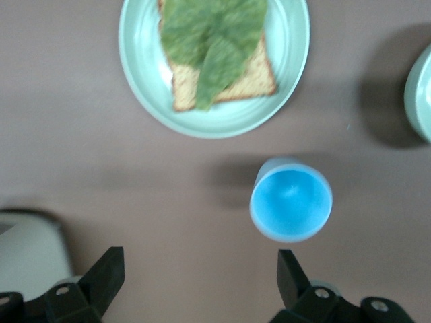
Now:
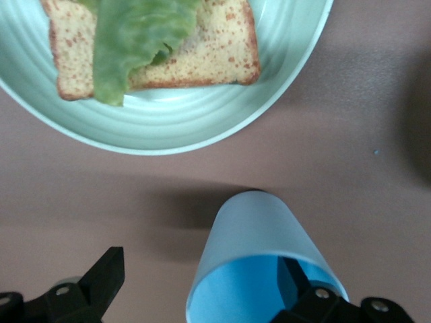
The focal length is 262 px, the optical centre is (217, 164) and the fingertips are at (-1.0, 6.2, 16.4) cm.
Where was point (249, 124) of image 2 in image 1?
[272, 116]
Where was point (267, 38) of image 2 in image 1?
[277, 73]
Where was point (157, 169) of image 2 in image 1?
[222, 147]
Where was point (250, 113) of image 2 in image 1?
[272, 110]
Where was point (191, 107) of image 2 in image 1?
[240, 111]
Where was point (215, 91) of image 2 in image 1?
[252, 101]
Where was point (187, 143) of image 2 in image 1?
[239, 129]
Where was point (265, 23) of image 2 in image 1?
[276, 65]
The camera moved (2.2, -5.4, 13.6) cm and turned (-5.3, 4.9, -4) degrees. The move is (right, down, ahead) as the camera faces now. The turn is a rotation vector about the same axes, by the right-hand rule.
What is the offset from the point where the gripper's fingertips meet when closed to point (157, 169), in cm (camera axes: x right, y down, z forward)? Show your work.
In image 1: (222, 147)
Lens distortion: small
With the camera's turn undone = (222, 147) rotated by (5.3, -4.9, 4) degrees = (202, 122)
Disparity in y = 122 − 169 = -47 px
Pixels from centre = 122 − 164 = -42 px
Depth = (focal length × move down − pixels from centre × move ahead) ÷ disparity = (262 × (-5.4) − (-42) × 13.6) ÷ (-47) = (-1414.8 − (-571.2)) ÷ (-47) = -843.6 ÷ (-47) = 17.9 cm
Right of the camera = (x − centre x) × depth ÷ focal length = (157 − 217) × 17.9 ÷ 262 = -4.1 cm
Down from the camera = (y − centre y) × depth ÷ focal length = (169 − 164) × 17.9 ÷ 262 = 0.3 cm
From the fingertips = (right, down, depth) − fingertips = (-4.1, 0.3, 17.9) − (-1.0, 6.2, 16.4) = (-3.1, -5.9, 1.5) cm
Would closing now pinch that exact spot? no
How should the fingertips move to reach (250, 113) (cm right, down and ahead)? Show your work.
In image 1: (272, 110)
Lens distortion: small
With the camera's turn undone = (272, 110) rotated by (5.3, -4.9, 4) degrees = (254, 88)
Disparity in y = 88 − 113 = -25 px
Pixels from centre = 88 − 164 = -76 px
Depth = (focal length × move down − pixels from centre × move ahead) ÷ disparity = (262 × (-5.4) − (-76) × 13.6) ÷ (-25) = (-1414.8 − (-1033.6)) ÷ (-25) = -381.2 ÷ (-25) = 15.2 cm
Right of the camera = (x − centre x) × depth ÷ focal length = (250 − 217) × 15.2 ÷ 262 = 1.9 cm
Down from the camera = (y − centre y) × depth ÷ focal length = (113 − 164) × 15.2 ÷ 262 = -3.0 cm
From the fingertips = (right, down, depth) − fingertips = (1.9, -3.0, 15.2) − (-1.0, 6.2, 16.4) = (2.9, -9.2, -1.2) cm
Would closing now pinch that exact spot? no
